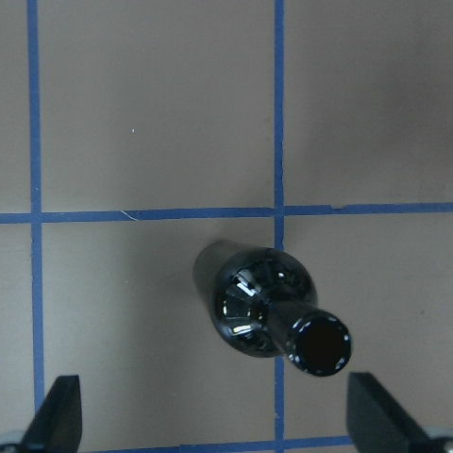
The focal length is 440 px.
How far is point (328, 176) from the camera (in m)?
0.451
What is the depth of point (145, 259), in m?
0.441
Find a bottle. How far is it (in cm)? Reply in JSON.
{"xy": [260, 294], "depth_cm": 27.5}
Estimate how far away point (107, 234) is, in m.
0.438
